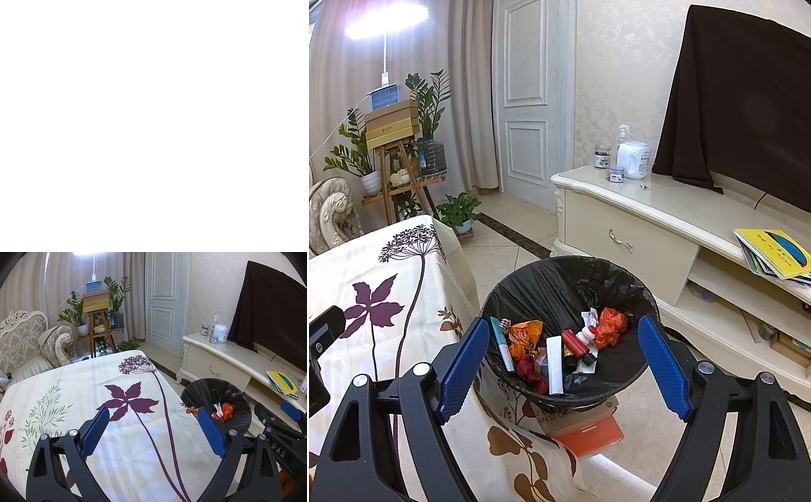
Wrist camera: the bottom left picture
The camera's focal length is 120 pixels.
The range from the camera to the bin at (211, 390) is 17.8 inches.
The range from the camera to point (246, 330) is 32.0 inches.
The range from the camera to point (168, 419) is 8.6 inches.
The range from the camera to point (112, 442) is 7.0 inches.
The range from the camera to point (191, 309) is 52.2 inches.
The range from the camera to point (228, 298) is 35.1 inches.
